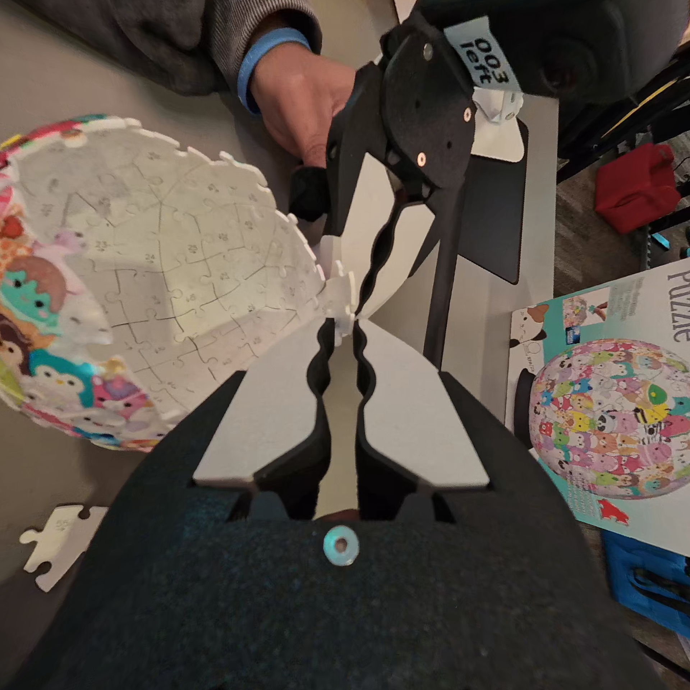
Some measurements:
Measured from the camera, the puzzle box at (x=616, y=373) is two hundred twenty-one millimetres away.
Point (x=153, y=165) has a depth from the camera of one hundred twenty-three millimetres.
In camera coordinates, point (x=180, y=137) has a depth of two hundred ten millimetres.
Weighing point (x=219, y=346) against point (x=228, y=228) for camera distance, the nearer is point (x=228, y=228).
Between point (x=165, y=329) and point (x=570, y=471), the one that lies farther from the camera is point (x=570, y=471).
